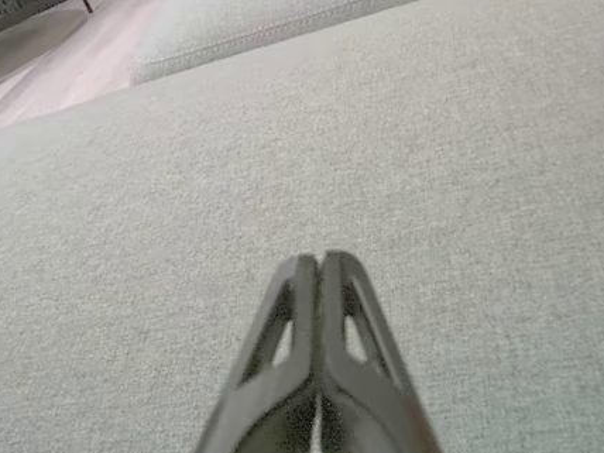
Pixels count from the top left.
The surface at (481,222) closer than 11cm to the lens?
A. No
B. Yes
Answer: A
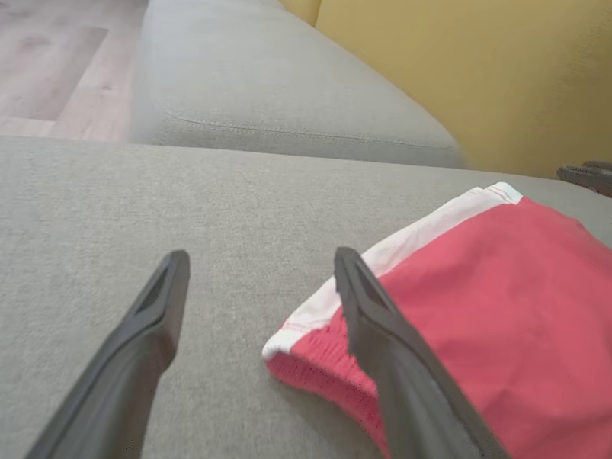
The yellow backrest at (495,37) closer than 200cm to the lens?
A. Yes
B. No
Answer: A
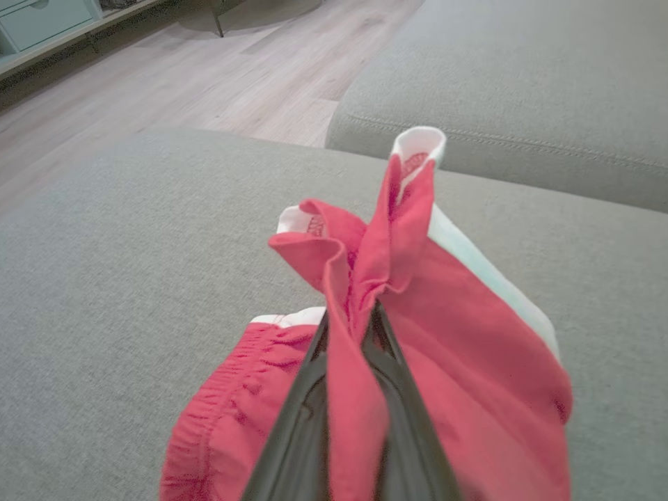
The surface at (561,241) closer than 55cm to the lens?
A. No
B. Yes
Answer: B
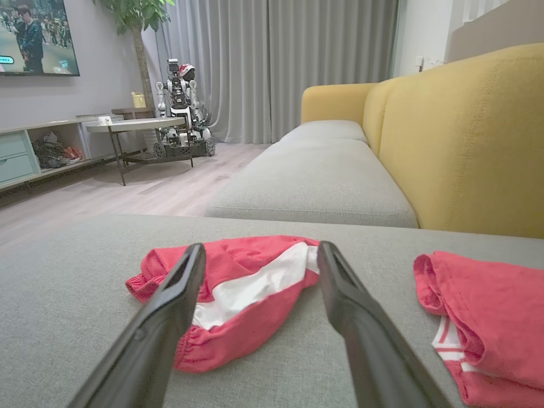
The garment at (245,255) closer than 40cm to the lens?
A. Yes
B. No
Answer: A
